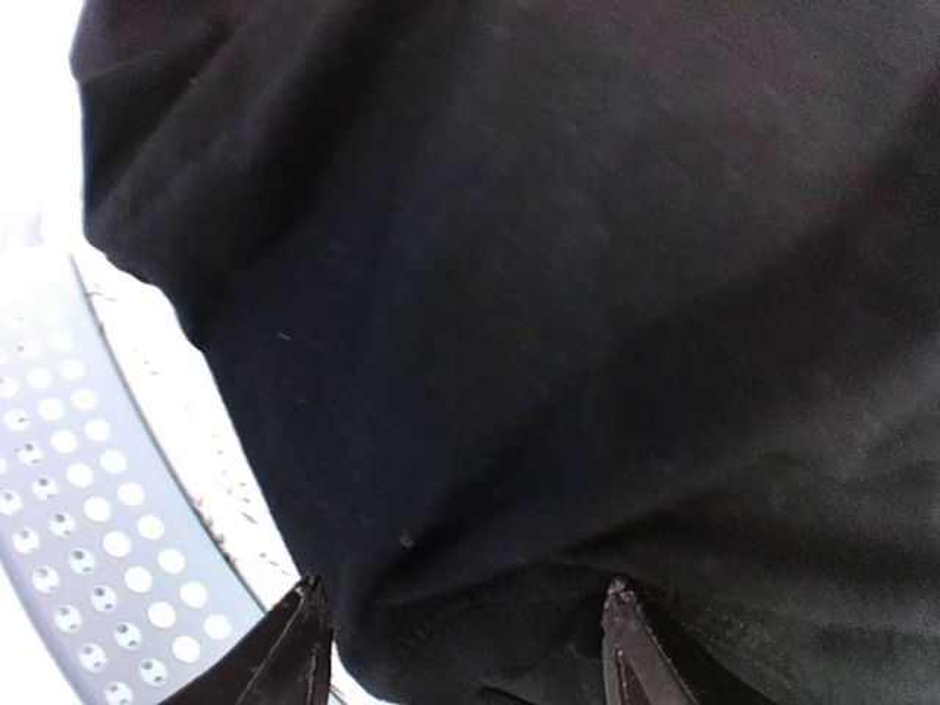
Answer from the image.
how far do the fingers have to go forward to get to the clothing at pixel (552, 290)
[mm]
20 millimetres.
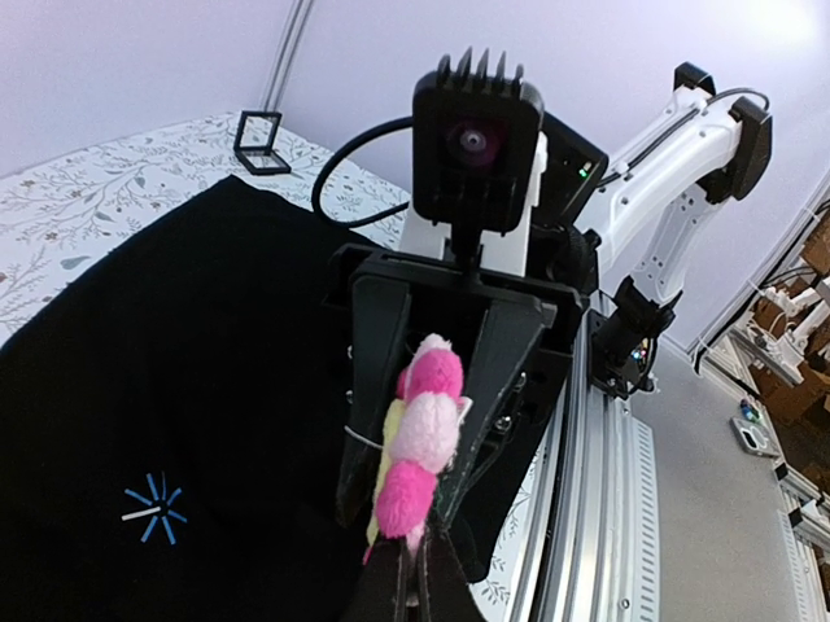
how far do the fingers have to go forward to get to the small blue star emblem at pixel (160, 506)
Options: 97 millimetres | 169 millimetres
97 millimetres
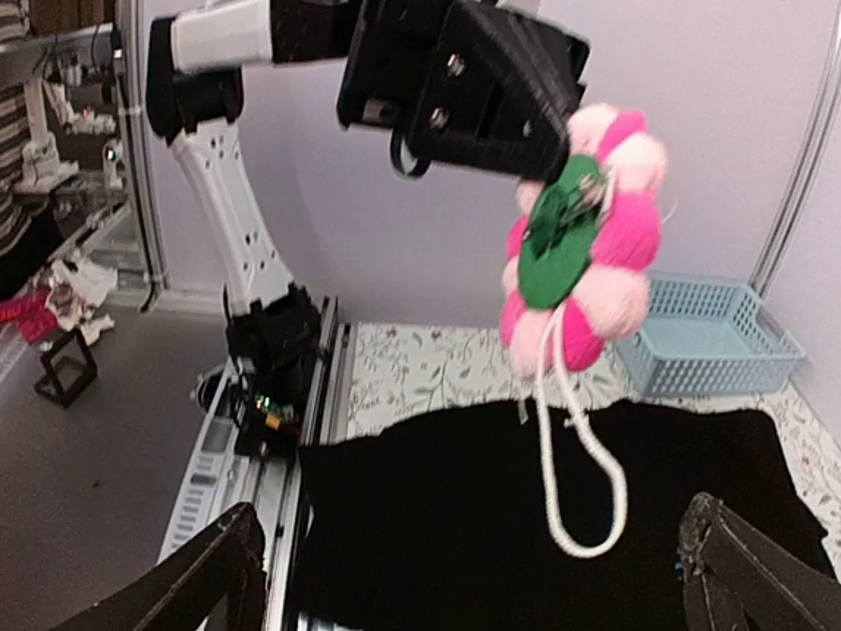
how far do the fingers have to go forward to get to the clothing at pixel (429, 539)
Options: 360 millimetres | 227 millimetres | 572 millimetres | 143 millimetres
227 millimetres
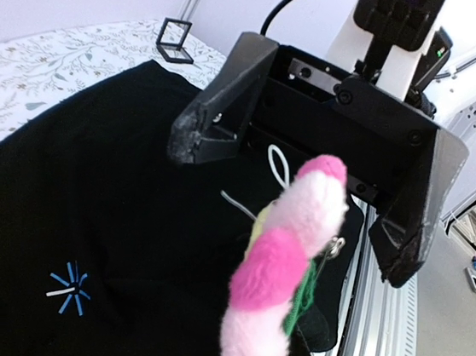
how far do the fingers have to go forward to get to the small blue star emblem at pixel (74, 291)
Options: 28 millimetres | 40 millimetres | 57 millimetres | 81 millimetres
81 millimetres
